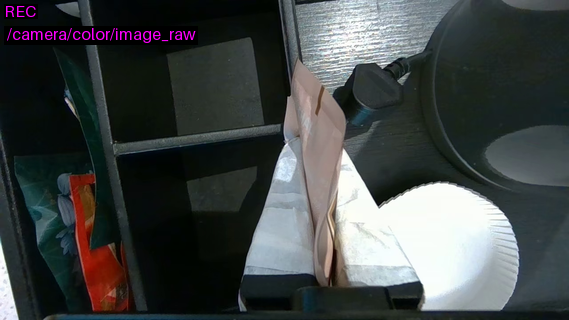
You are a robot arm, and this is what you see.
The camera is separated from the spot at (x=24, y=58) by 12 centimeters.
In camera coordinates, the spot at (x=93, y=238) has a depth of 12 centimeters.
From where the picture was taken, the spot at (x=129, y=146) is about 12 centimeters away.
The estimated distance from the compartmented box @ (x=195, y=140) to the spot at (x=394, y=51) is 15 centimeters.
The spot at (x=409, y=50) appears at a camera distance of 19 centimeters.
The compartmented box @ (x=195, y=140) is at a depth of 13 centimeters.
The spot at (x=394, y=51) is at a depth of 19 centimeters.
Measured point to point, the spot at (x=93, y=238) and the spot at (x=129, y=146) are 4 centimeters apart.
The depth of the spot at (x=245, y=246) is 20 centimeters.
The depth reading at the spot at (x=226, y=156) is 19 centimeters.
